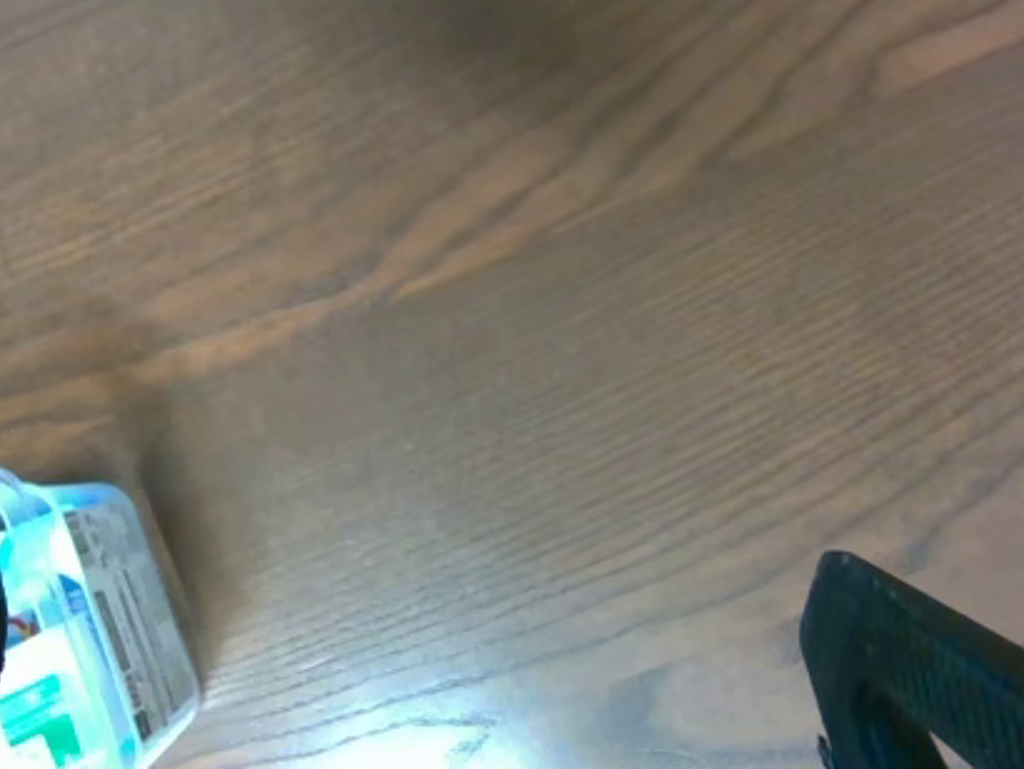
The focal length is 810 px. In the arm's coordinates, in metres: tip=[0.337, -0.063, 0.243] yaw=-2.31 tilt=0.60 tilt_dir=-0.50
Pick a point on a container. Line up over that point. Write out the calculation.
Container: pixel (96, 695)
Where the gripper would land: (500, 492)
Offset right in the image: about -0.141 m
Offset up in the image: about -0.071 m
Image right, in the arm's axes = (cos(yaw), sin(yaw)) = (cos(-2.31), sin(-2.31)) = (-0.674, -0.739)
Image up, in the arm's axes = (-sin(yaw), cos(yaw)) = (0.739, -0.674)
Move = offset right * image right + offset up * image up = -0.141 * (-0.674, -0.739) + (-0.071) * (0.739, -0.674) = (0.043, 0.152) m
Target = tip + move = (0.337, -0.063) + (0.043, 0.152) = (0.380, 0.089) m
Distance to move = sqrt(0.043^2 + 0.152^2) = 0.158 m
Lined up before the move (within 0.02 m)? 0.158 >= 0.02, so no
